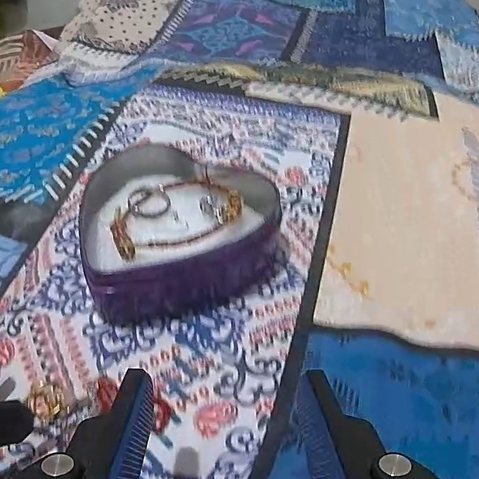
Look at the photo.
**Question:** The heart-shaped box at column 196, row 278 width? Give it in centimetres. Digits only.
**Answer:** 9.3

